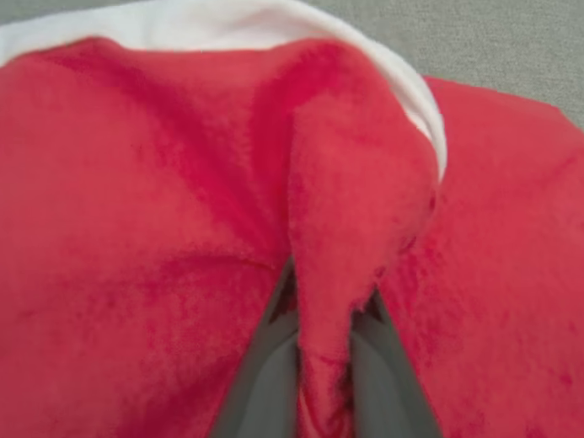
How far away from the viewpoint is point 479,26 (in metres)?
0.241

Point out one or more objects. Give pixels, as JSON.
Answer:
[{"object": "garment", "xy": [64, 262]}]

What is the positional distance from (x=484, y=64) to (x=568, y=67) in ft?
0.189

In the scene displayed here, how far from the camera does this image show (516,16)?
25.1 centimetres

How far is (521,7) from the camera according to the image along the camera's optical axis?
0.257 metres

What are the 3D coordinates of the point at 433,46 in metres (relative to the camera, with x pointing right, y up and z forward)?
(0.078, 0.094, 0.225)

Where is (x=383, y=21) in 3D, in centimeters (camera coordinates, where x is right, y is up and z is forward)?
(5.0, 10.9, 22.9)

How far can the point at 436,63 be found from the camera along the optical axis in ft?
0.716

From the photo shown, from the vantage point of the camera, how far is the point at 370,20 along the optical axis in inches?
8.94

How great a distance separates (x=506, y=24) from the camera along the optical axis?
0.246 m

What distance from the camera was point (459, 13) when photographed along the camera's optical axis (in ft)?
0.798

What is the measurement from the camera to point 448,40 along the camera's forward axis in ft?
0.754
